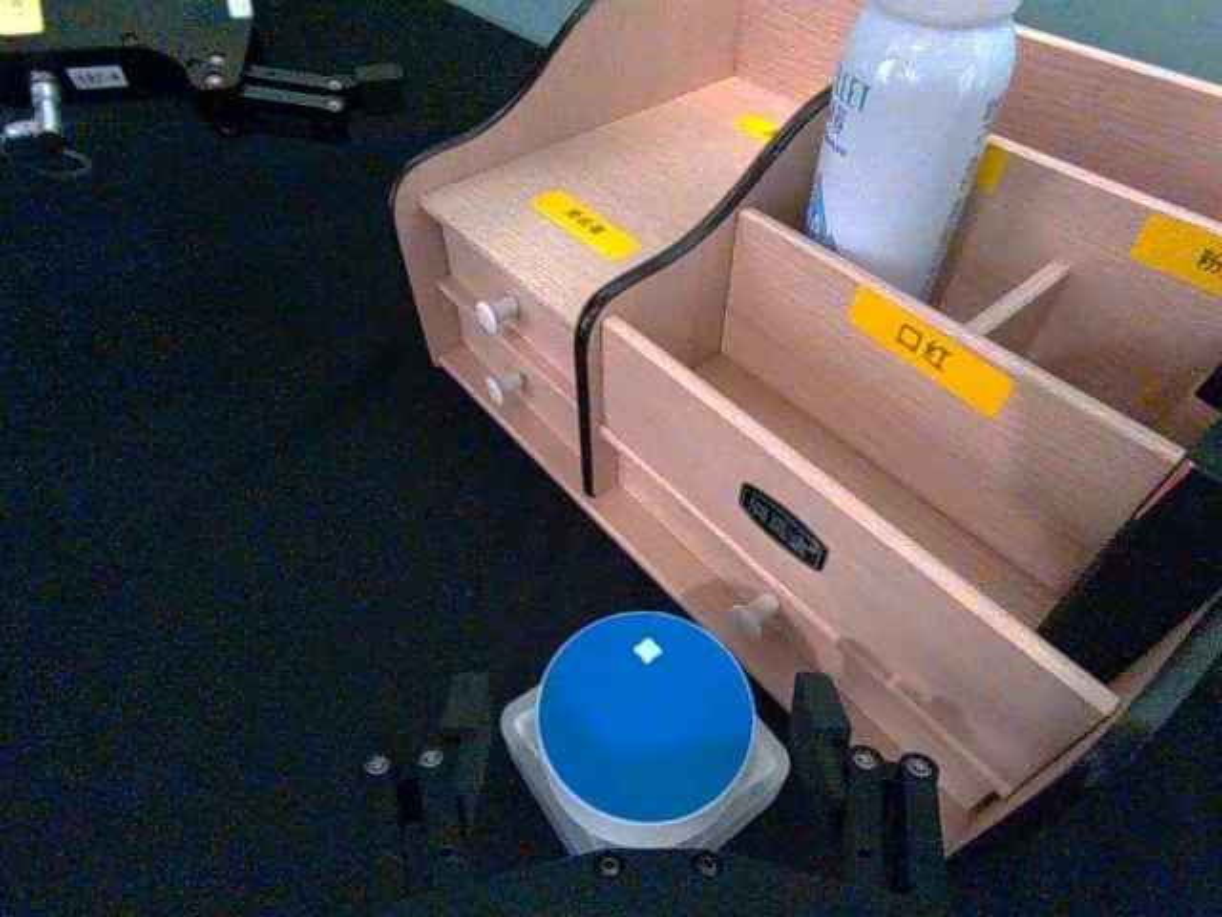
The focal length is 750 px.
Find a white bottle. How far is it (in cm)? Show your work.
Pixel: (927, 65)
Edges: (833, 99), (980, 153)
Size in pixels = sqrt((980 - 833)^2 + (153 - 99)^2) = 157 px
True size ≈ 4.2 cm
Distance = focal length * true size / size in pixels = 750 * 4.2 / 157 = 20.1 cm
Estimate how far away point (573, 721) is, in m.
0.181
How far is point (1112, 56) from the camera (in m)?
0.237
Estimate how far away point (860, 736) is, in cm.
22.6
